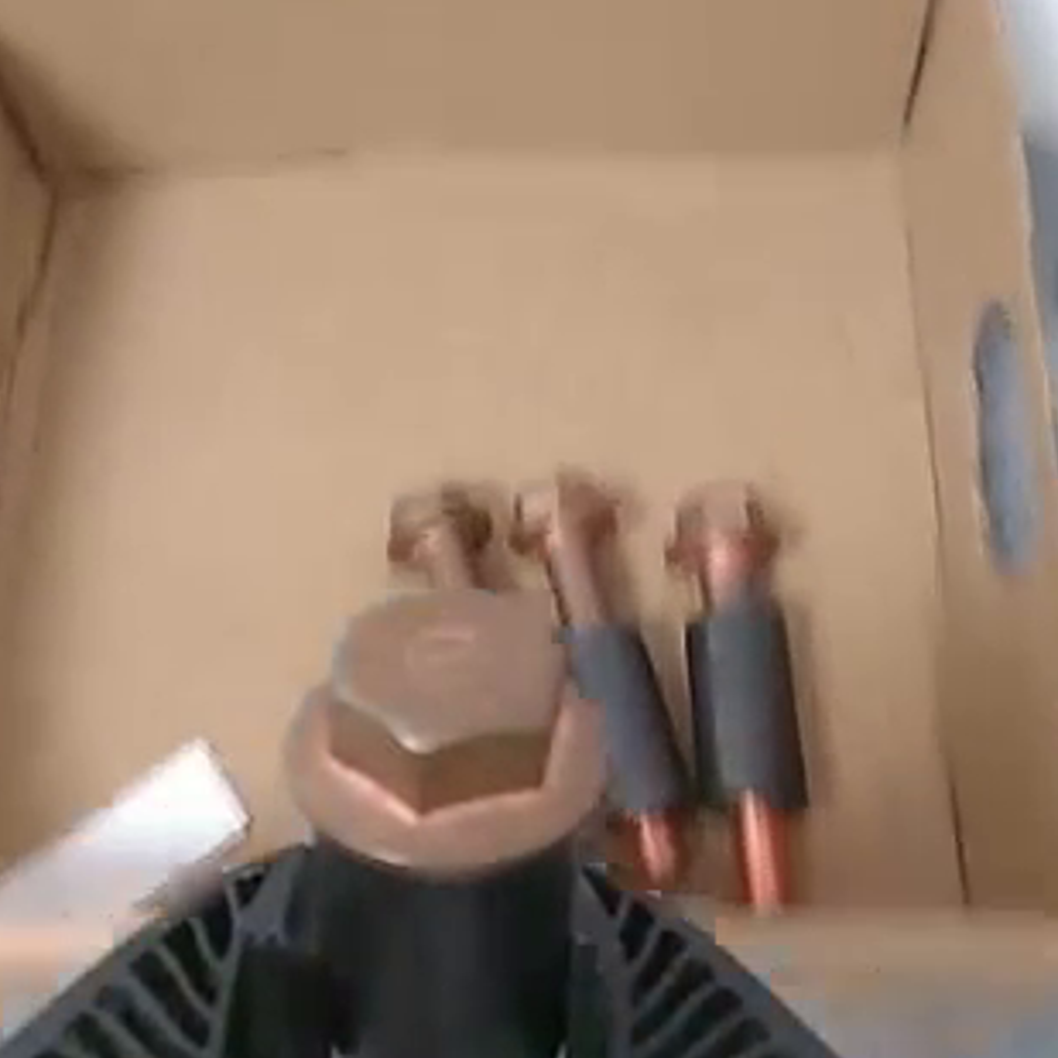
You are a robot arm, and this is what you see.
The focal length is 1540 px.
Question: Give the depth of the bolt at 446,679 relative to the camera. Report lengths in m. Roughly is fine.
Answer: I'd estimate 0.11 m.

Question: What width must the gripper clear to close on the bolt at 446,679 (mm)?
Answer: Looks like 16 mm.

